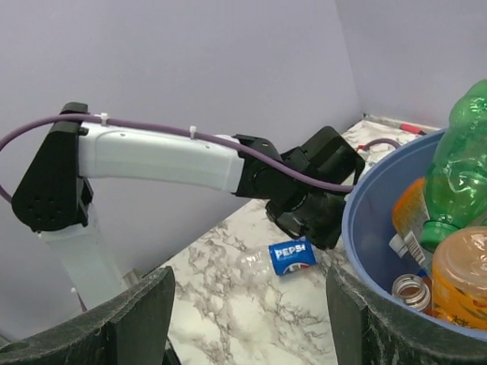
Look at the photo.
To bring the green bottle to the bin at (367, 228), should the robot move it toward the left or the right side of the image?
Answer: Left
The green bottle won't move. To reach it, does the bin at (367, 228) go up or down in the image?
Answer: Up
